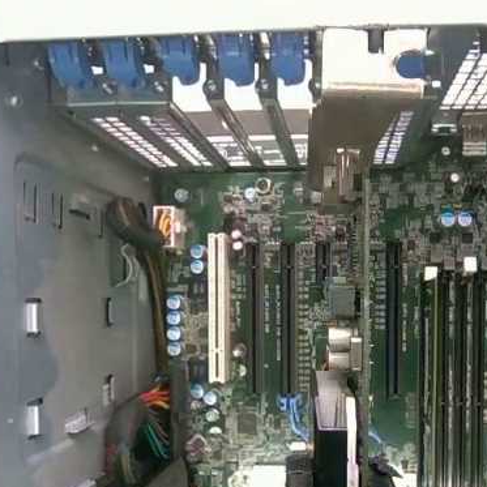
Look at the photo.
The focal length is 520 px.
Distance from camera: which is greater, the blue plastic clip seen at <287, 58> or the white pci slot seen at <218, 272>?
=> the white pci slot
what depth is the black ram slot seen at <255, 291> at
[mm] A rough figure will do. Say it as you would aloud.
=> two hundred ninety-nine millimetres
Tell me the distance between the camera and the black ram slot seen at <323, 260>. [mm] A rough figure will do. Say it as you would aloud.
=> two hundred ninety-seven millimetres
